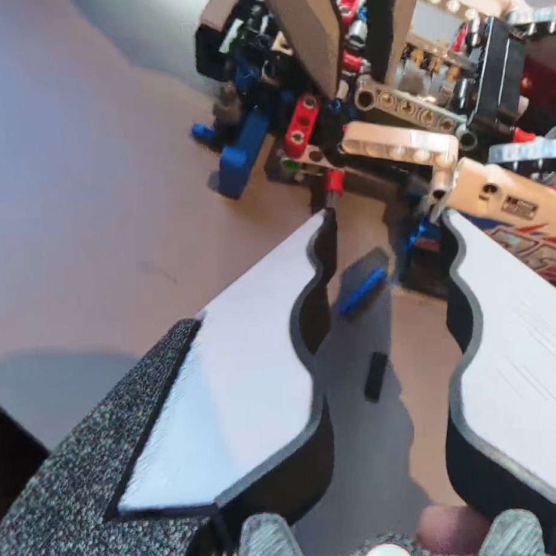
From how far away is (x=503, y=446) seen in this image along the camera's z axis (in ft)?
0.210

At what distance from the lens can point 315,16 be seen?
13.8 cm

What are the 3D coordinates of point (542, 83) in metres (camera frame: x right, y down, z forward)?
(0.102, -0.076, 0.166)

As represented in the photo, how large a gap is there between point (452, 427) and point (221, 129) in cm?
14.5

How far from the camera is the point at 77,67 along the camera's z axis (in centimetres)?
19.4

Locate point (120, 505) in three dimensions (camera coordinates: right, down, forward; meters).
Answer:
(-0.019, 0.029, 0.069)

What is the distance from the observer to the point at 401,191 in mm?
195

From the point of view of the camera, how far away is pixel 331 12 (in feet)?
0.454

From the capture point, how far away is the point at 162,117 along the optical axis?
0.630 feet

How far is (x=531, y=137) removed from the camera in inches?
5.81

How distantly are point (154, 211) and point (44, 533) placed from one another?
0.411 ft

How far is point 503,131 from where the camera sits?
150 millimetres

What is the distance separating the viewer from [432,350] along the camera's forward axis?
175 millimetres

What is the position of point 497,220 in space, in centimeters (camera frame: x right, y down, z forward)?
(7.4, -1.9, 14.8)
